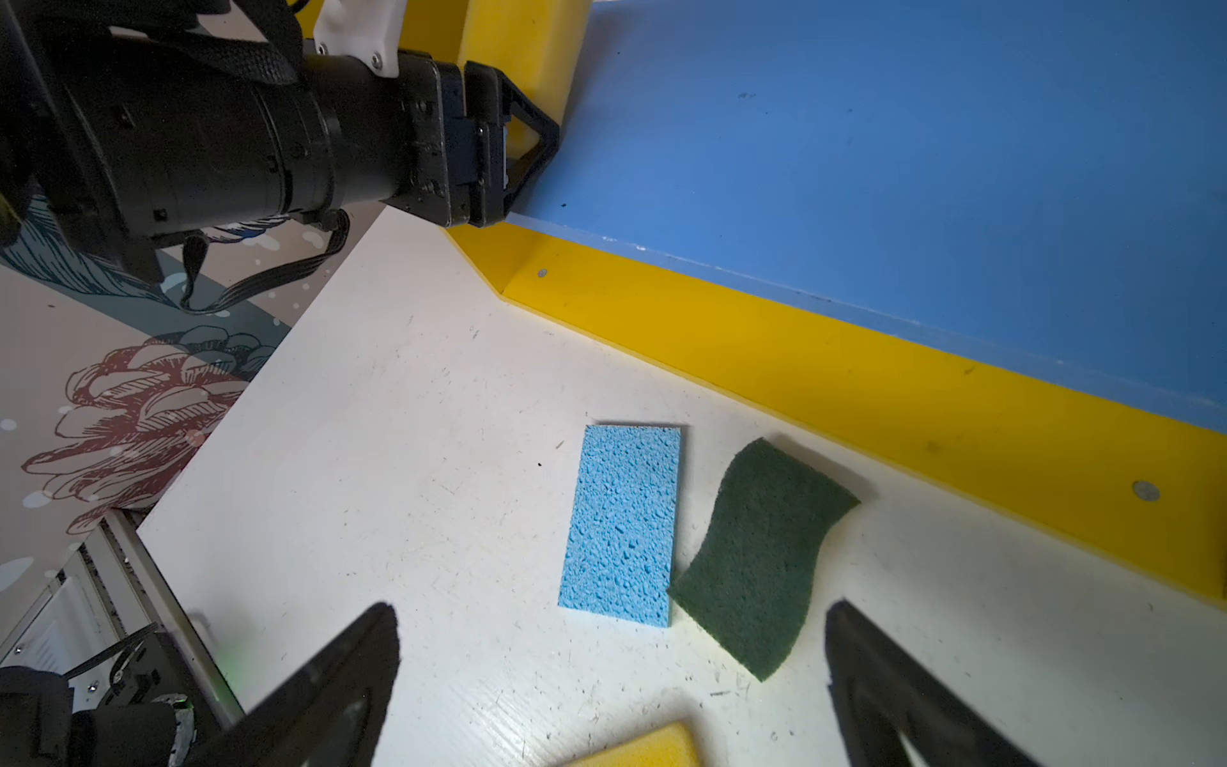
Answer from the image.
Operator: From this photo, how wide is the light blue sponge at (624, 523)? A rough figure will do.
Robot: About 0.07 m.
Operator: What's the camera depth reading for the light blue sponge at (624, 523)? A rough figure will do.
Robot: About 0.29 m.
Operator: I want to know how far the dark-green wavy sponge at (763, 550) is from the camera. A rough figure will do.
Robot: About 0.25 m.
